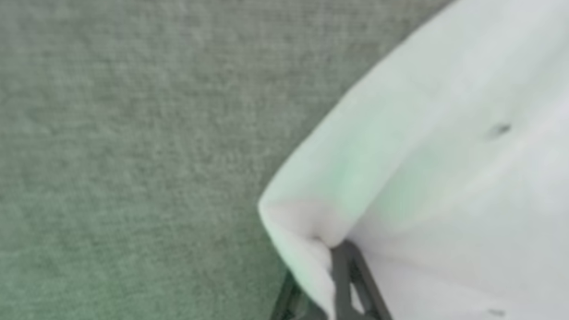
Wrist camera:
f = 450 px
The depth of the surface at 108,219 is 7.4 cm.
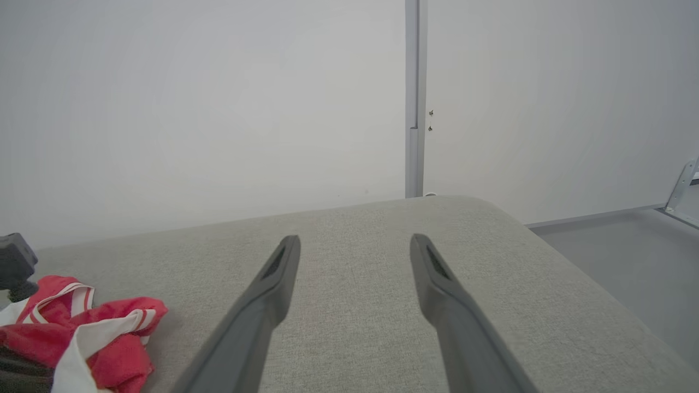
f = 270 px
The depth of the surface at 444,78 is 61.2 cm.
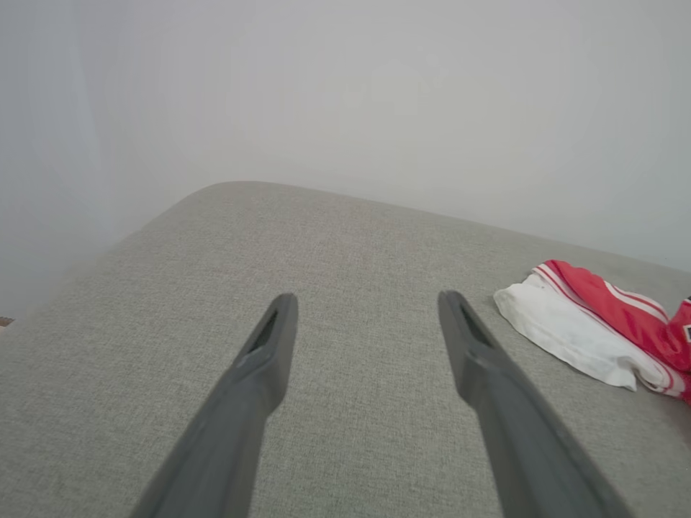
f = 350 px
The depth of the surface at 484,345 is 7.9 cm.
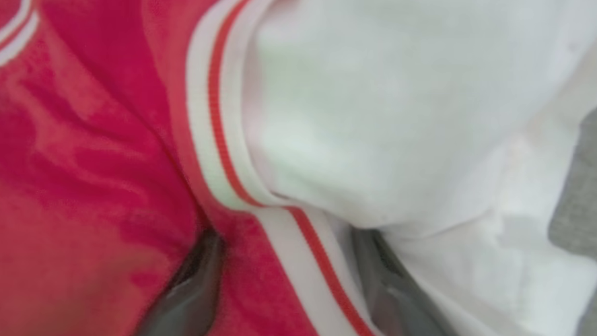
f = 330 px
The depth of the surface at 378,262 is 8.4 cm.
